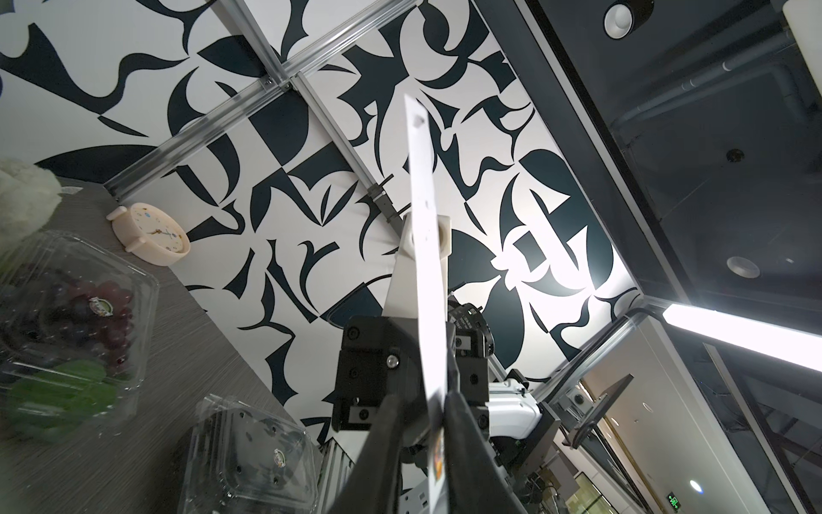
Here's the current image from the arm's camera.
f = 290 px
State the distance between the gripper fingertips and the small round label at pixel (101,307).
A: 429 millimetres B: 288 millimetres
A
